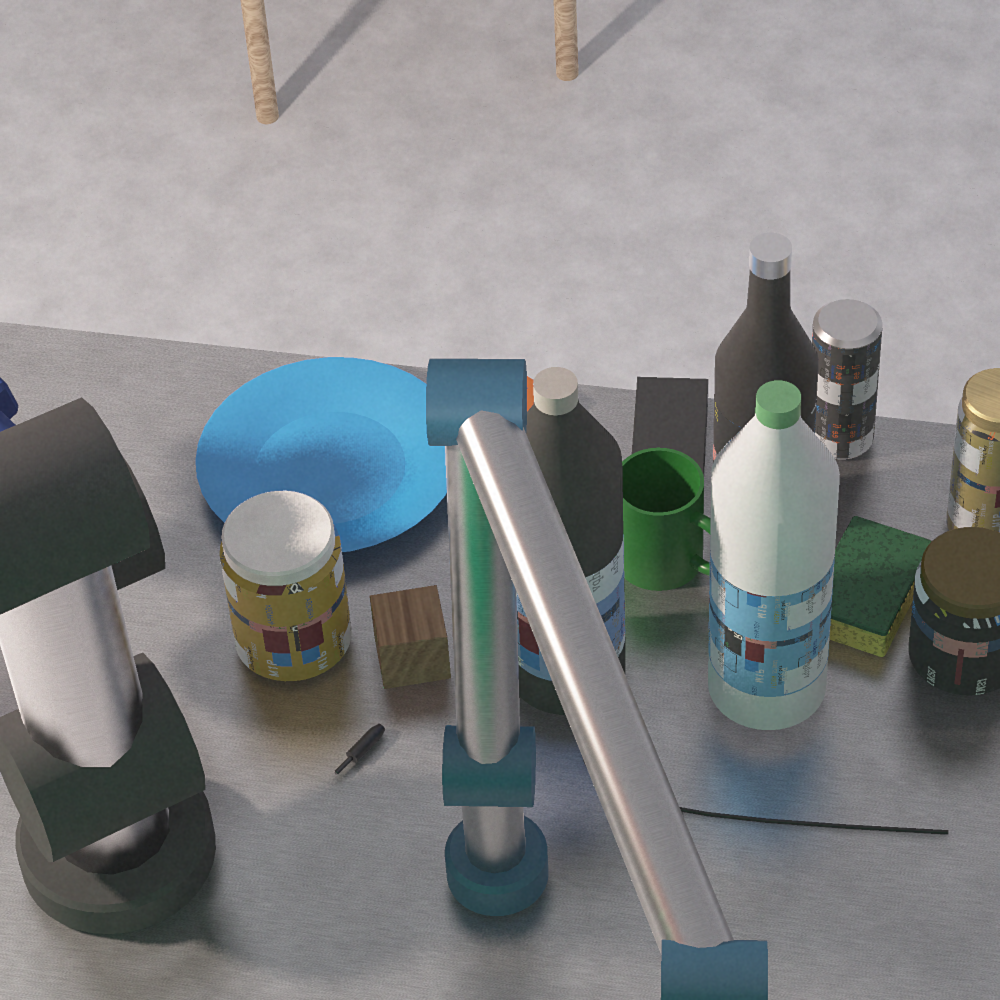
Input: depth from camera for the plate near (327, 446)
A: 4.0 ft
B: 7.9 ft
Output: B
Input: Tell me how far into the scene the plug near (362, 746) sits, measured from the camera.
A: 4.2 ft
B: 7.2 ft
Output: B
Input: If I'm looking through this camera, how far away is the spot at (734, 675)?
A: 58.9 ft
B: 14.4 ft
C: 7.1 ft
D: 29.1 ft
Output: C
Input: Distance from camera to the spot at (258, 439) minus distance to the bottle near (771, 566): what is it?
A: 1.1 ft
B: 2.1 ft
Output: A
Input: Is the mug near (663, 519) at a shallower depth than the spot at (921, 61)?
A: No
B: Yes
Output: B
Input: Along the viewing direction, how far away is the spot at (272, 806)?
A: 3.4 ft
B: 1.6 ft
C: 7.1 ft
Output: C
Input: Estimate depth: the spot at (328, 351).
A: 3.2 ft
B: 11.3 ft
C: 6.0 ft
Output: B
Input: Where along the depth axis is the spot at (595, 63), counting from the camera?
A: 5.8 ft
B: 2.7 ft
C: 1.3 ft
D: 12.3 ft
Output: D
